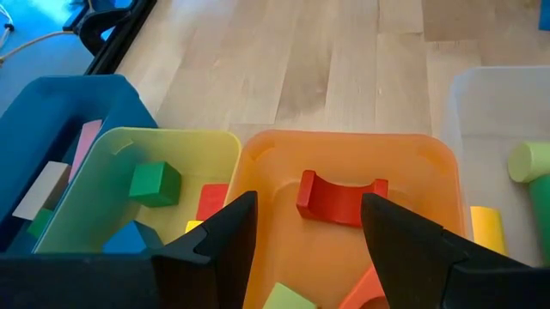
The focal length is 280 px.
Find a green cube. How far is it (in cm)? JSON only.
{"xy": [156, 183], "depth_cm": 23.2}
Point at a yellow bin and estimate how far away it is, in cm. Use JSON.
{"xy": [112, 149], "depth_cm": 23.0}
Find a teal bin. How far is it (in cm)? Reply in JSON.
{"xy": [43, 112], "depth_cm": 29.2}
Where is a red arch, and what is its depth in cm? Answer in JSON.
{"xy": [341, 197], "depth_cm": 20.9}
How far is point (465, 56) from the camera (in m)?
0.266
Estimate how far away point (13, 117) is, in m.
0.269
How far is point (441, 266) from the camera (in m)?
0.060
